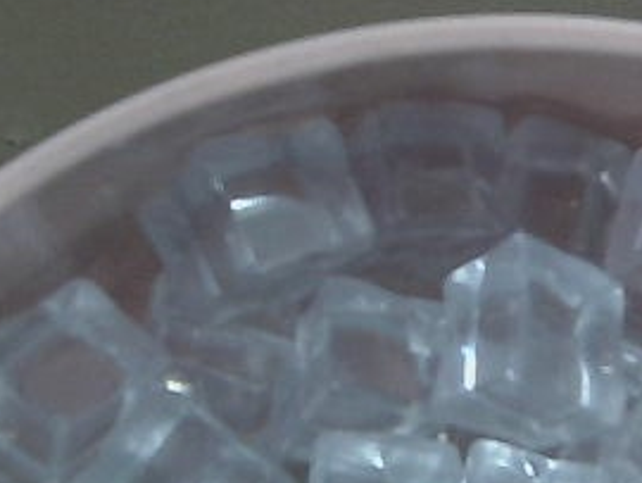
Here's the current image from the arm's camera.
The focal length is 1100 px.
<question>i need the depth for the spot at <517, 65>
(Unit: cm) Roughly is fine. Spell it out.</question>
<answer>Thirteen centimetres.</answer>
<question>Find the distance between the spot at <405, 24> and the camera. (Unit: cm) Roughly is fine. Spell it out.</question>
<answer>Twenty-one centimetres.</answer>
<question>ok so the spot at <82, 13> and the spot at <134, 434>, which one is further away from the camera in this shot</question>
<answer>The spot at <82, 13>.</answer>
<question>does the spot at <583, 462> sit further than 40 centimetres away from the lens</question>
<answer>No.</answer>
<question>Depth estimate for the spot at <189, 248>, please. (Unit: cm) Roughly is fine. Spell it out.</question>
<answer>Sixteen centimetres.</answer>
